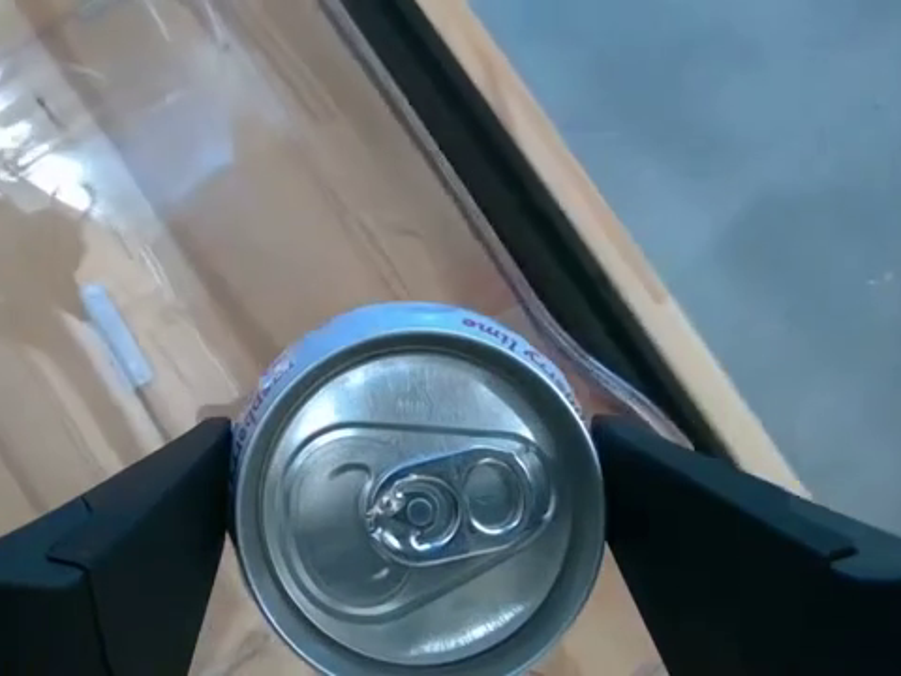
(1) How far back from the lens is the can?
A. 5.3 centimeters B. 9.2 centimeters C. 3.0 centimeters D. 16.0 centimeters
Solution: B. 9.2 centimeters
